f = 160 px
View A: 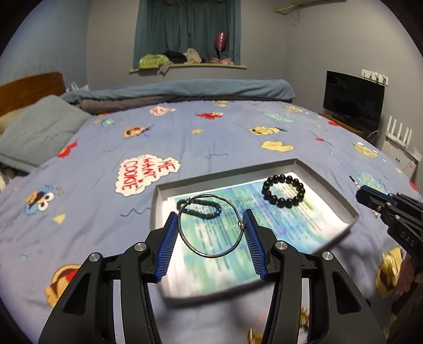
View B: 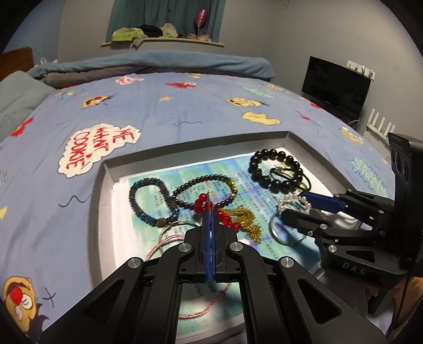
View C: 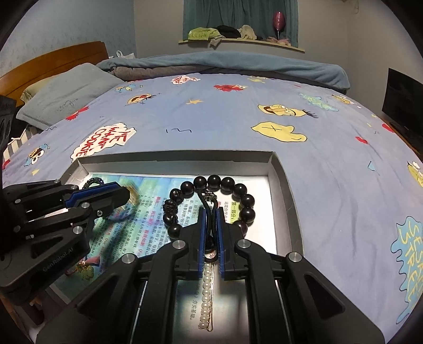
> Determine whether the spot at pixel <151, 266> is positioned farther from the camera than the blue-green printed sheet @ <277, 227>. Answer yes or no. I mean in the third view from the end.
No.
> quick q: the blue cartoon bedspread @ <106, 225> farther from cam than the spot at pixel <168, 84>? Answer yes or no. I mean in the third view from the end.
No.
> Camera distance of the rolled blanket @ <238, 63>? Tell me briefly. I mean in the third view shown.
That's 81 cm.
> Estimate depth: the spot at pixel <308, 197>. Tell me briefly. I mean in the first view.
It's 27 cm away.
